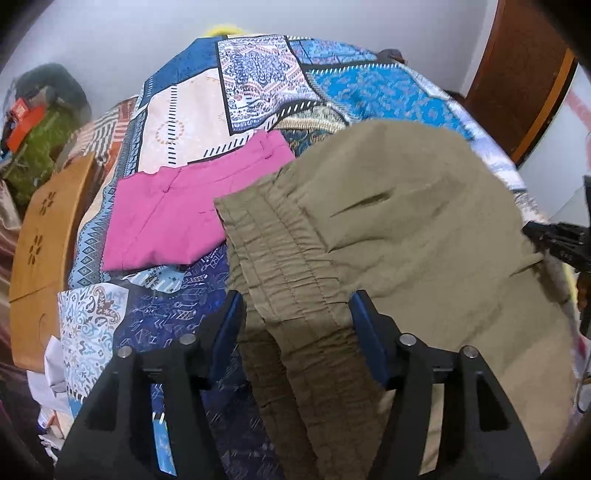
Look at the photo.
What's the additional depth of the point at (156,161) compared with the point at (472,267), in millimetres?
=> 175
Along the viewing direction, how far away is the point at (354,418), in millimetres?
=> 76
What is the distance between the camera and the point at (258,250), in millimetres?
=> 129
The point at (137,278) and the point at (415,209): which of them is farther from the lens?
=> point at (137,278)
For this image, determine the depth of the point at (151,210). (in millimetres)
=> 241
